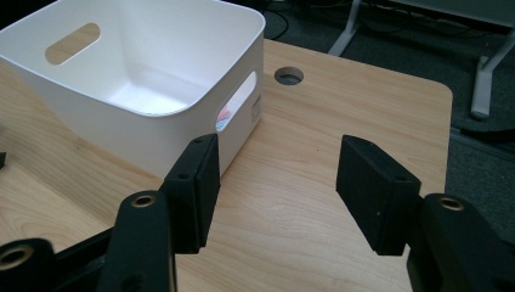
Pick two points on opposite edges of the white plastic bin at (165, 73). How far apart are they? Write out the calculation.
True size ~ 24.4 cm
Opposite edges: (32, 88), (260, 88)
Size in the image = 260 - 32 = 228 px
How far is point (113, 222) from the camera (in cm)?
30.6
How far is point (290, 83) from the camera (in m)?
0.44
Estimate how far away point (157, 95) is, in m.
0.42
